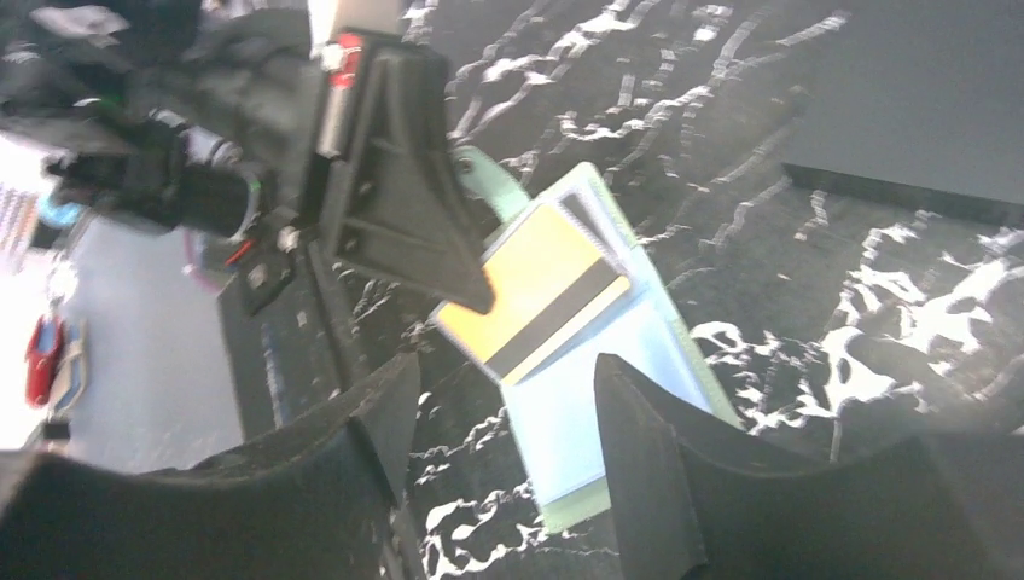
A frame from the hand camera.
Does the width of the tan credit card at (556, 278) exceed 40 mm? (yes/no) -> yes
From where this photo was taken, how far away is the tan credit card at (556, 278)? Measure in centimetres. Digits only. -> 24.7
